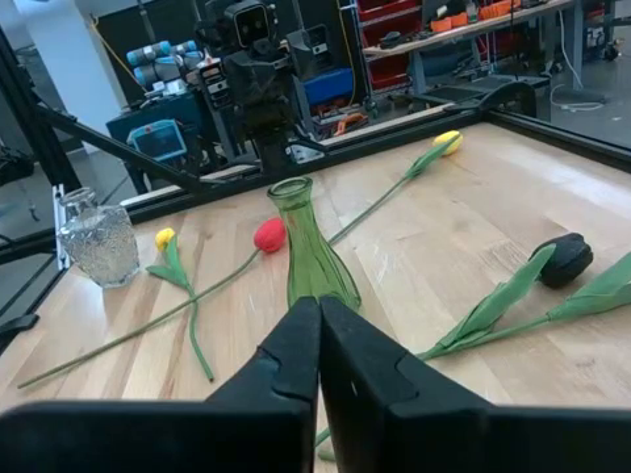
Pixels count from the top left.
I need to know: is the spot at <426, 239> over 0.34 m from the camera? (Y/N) Y
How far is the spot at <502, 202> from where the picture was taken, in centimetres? About 48.1 cm from the camera.
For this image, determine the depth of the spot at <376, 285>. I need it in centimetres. About 40.2 cm.
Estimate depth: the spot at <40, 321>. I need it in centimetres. Somewhere near 50.1 cm.
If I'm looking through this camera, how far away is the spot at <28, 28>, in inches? 176.0 in, roughly.
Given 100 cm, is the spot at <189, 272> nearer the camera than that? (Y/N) Y
